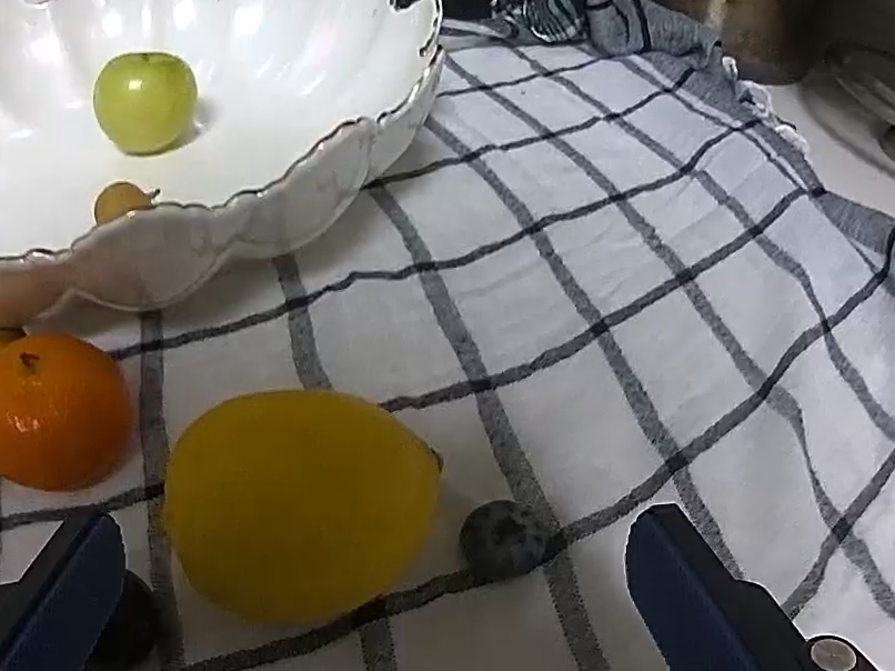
Which would need the larger protective sleeve, the small blue-grey fruit seen at x=504, y=540 or the yellow lemon seen at x=299, y=501?
The yellow lemon

Suppose this picture is shown in a mirrored, selfie-style preview. Does the small blue-grey fruit seen at x=504, y=540 appear on the left or right side of the yellow lemon seen at x=299, y=501?
Left

To wedge a folded napkin into the gap between the yellow lemon seen at x=299, y=501 and the small blue-grey fruit seen at x=504, y=540, which side of the yellow lemon seen at x=299, y=501 should it go against, from the camera's view: left or right?
Right

In the picture, is moving to the checked cloth seen at x=587, y=279 from the centre a move towards or away from the left edge?
Away from

